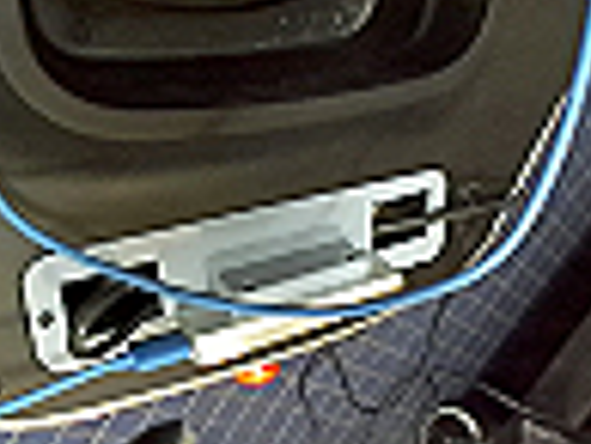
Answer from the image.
Verify: the spot at (137, 57) has smaller depth from the camera than the spot at (70, 173).
[A] Yes [B] No
B
Is the spot at (423, 349) or the spot at (484, 15) the nearer one?
[A] the spot at (484, 15) [B] the spot at (423, 349)
A
Please compare the spot at (490, 307) and the spot at (118, 15) and say which is nearer to the camera.
[A] the spot at (490, 307) [B] the spot at (118, 15)
B
quick q: the spot at (575, 179) under 63 cm from the cam?
[A] No [B] Yes
A
